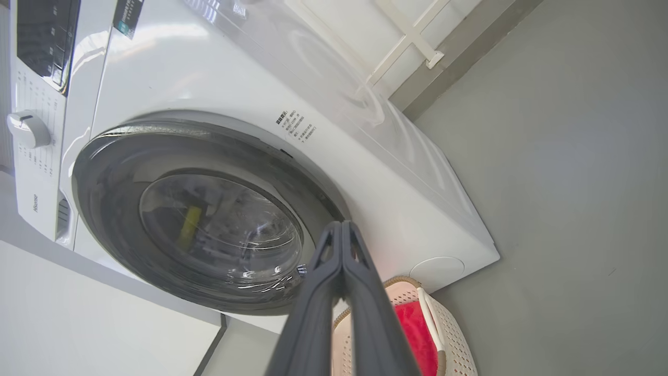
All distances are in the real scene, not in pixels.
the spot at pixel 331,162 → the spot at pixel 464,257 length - 0.30 metres
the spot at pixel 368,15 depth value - 0.87 metres
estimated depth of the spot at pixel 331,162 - 0.35 metres
